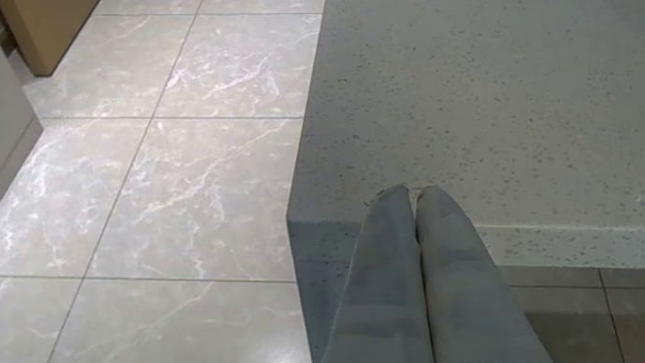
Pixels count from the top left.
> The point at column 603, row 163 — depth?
Roughly 40.1 centimetres from the viewpoint.
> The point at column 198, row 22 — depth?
Roughly 231.5 centimetres from the viewpoint.
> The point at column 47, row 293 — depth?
Roughly 142.9 centimetres from the viewpoint.
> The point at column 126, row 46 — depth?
Roughly 221.8 centimetres from the viewpoint.
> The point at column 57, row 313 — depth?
Roughly 138.6 centimetres from the viewpoint.
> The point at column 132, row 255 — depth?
Roughly 150.0 centimetres from the viewpoint.
